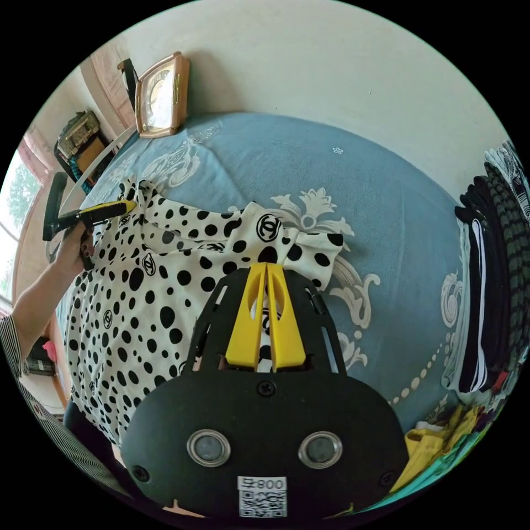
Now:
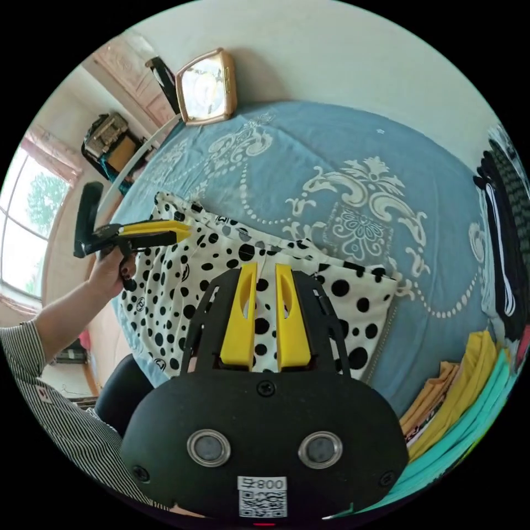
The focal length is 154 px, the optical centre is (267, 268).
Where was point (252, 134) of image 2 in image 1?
[184, 156]
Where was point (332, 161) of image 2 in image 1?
[255, 198]
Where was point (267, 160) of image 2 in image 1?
[182, 196]
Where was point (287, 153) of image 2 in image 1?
[205, 186]
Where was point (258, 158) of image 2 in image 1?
[176, 190]
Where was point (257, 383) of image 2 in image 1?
on the gripper
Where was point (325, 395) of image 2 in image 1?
on the gripper
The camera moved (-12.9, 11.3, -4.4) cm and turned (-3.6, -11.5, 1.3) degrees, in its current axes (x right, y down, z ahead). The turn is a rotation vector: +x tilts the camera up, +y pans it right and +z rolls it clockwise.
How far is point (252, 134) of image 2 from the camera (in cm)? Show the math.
Same point in image 1: (184, 156)
Lens distortion: too large to triangulate
Estimated depth ≈ 40.8 cm
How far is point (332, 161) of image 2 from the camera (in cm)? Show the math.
Same point in image 1: (255, 198)
Lens distortion: too large to triangulate
Estimated depth ≈ 29.6 cm
